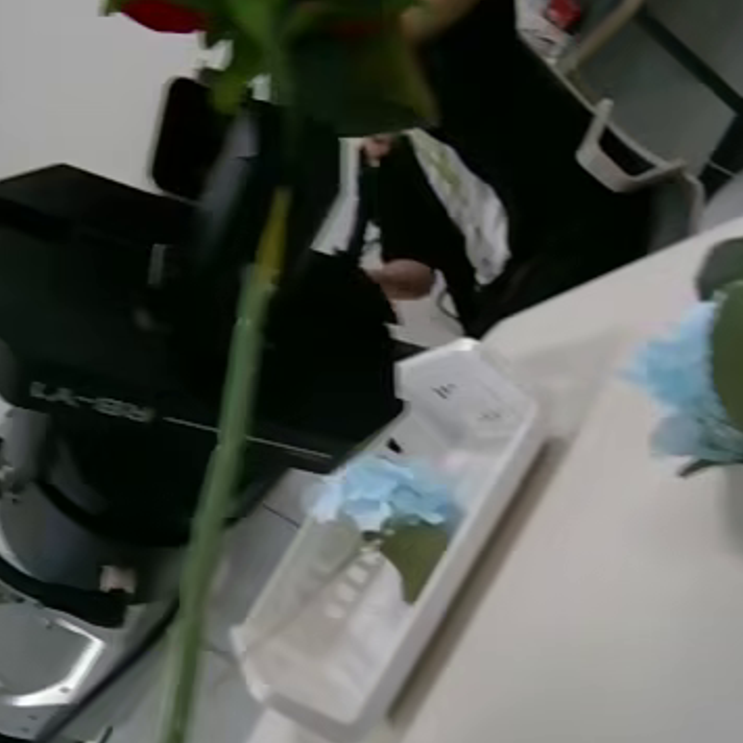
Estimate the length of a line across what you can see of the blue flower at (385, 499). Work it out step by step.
Actual size ≈ 6.8 cm
Edge pixels: (385, 458), (385, 529)
Apparent size = 529 − 458 = 71 px
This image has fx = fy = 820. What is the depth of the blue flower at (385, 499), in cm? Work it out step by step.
Depth = focal length × actual size / apparent size = 820 × 6.8 / 71 = 78.5 cm
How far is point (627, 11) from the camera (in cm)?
190.7
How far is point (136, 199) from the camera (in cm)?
22.9
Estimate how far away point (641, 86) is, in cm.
274.0
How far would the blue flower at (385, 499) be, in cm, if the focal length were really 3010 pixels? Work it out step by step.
Depth = focal length × actual size / apparent size = 3010 × 6.8 / 71 = 288.3 cm
